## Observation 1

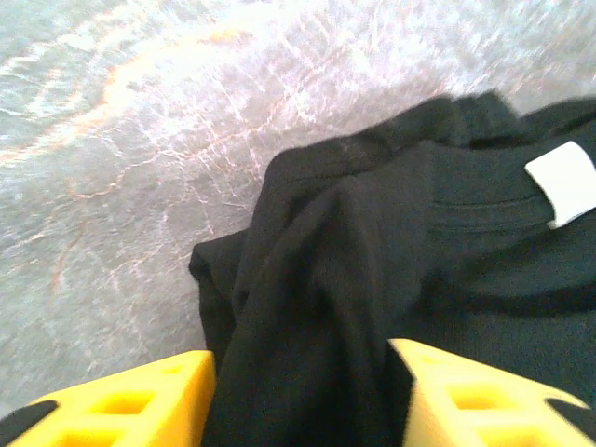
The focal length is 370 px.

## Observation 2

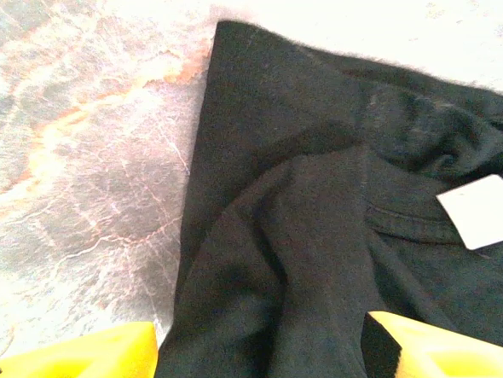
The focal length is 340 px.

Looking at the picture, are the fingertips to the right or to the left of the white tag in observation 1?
left
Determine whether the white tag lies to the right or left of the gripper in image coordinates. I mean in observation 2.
right
